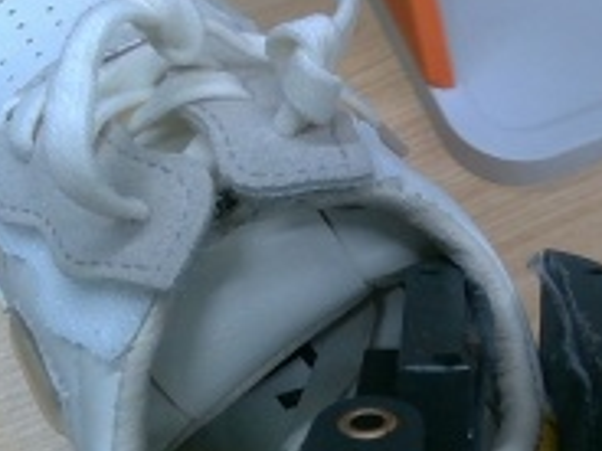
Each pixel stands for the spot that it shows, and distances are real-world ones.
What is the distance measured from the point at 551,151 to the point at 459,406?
12.4 cm

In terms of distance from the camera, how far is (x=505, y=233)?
180 millimetres

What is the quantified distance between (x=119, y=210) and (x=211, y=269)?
0.041 feet

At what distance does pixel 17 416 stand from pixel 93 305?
112mm

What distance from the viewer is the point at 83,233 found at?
8.0cm

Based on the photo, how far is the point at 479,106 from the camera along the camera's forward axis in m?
0.187

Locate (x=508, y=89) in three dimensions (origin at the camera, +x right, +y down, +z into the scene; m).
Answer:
(0.057, -0.037, 0.189)

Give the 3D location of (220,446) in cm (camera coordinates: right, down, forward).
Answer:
(-1.0, 3.0, 9.8)

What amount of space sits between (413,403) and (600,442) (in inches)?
0.83

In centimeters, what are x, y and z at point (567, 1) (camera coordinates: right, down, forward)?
(7.8, -6.5, 20.0)

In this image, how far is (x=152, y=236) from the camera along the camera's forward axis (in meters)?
0.076

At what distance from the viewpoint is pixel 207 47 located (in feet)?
0.274

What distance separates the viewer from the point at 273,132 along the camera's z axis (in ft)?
0.260

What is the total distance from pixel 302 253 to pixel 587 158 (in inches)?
4.99

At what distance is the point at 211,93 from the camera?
8.2 cm

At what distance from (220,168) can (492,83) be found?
0.436 ft

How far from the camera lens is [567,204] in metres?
0.182

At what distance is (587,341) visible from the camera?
0.077 metres
